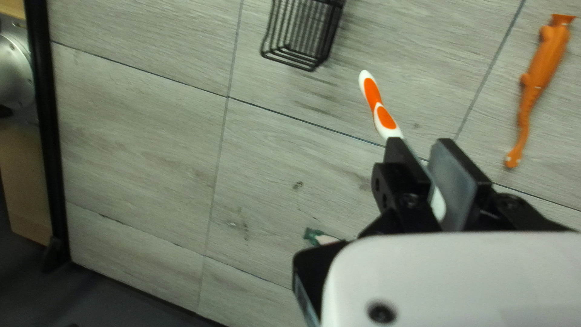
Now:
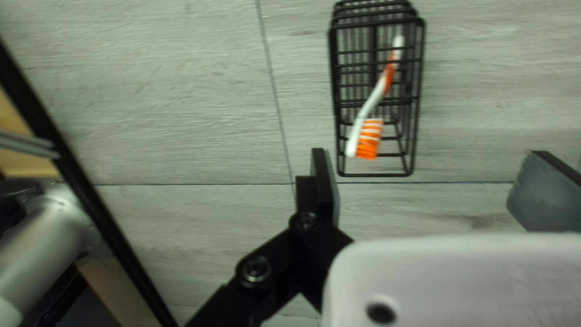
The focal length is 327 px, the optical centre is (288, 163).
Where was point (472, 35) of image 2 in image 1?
[396, 7]
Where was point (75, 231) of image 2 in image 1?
[11, 80]
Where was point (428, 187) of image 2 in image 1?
[335, 137]
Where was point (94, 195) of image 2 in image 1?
[48, 52]
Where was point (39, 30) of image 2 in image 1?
out of view
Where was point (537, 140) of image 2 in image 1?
[423, 117]
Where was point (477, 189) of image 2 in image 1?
[372, 151]
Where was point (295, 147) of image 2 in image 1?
[241, 61]
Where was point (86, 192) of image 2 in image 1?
[42, 46]
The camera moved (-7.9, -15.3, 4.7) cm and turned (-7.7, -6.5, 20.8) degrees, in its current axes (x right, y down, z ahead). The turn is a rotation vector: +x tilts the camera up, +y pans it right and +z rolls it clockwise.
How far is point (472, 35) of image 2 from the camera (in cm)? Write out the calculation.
Same point in image 1: (396, 7)
Lens distortion: small
Corrected for the turn = (396, 7) rotated by (7.7, 6.5, -20.8) degrees = (369, -97)
Disparity in y = -97 − 35 = -132 px
Pixels from centre = -97 − 163 = -260 px
Depth = (focal length × move down − pixels from centre × move ahead) / disparity = (327 × (-15.3) − (-260) × 4.7) / (-132) = (-5003.1 − (-1222)) / (-132) = -3781.1 / (-132) = 28.6 cm
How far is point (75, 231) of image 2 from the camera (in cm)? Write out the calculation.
Same point in image 1: (11, 80)
Lens distortion: small
Corrected for the turn = (11, 80) rotated by (7.7, 6.5, -20.8) degrees = (46, 135)
Disparity in y = 135 − 231 = -96 px
Pixels from centre = 135 − 163 = -28 px
Depth = (focal length × move down − pixels from centre × move ahead) / disparity = (327 × (-15.3) − (-28) × 4.7) / (-96) = (-5003.1 − (-131.6)) / (-96) = -4871.5 / (-96) = 50.7 cm
